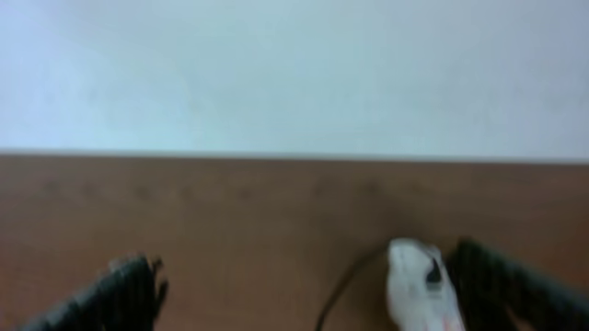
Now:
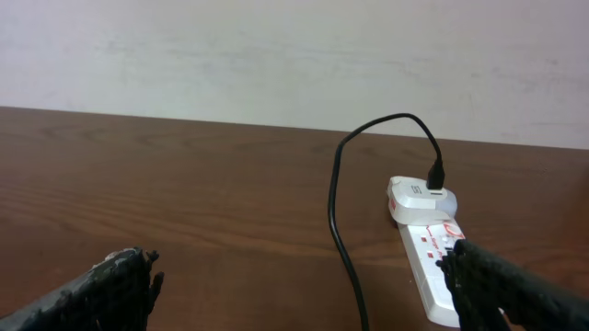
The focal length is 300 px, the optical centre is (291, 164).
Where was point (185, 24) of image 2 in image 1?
[165, 65]
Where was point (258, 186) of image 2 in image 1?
[257, 252]
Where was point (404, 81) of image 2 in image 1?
[411, 108]
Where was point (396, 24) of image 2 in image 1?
[400, 51]
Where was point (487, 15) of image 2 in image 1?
[510, 35]
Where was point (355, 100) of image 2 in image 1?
[358, 128]
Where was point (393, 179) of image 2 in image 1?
[392, 252]
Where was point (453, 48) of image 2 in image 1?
[467, 72]
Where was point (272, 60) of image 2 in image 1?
[264, 94]
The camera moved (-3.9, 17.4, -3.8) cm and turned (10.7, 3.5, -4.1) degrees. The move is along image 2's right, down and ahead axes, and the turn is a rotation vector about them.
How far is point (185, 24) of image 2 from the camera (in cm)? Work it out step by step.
Match in image 1: (165, 65)
Lens distortion: small
Without the rotation = (165, 65) rotated by (-10.7, -3.5, 4.1) degrees = (155, 113)
Shift in y = 113 - 24 = 89 px
Pixels from centre = 113 - 164 = -51 px
Depth = (focal length · move down - pixels from centre · move ahead) / shift = (300 · 17.4 - (-51) · (-3.8)) / 89 = (5220 - 193.8) / 89 = 5026.2 / 89 = 56.5 cm
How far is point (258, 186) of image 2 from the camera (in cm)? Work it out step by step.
Match in image 1: (257, 252)
Lens distortion: small
Without the rotation = (257, 252) rotated by (-10.7, -3.5, 4.1) degrees = (226, 315)
Shift in y = 315 - 186 = 129 px
Pixels from centre = 315 - 164 = 151 px
Depth = (focal length · move down - pixels from centre · move ahead) / shift = (300 · 17.4 - 151 · (-3.8)) / 129 = (5220 - (-573.8)) / 129 = 5793.8 / 129 = 44.9 cm
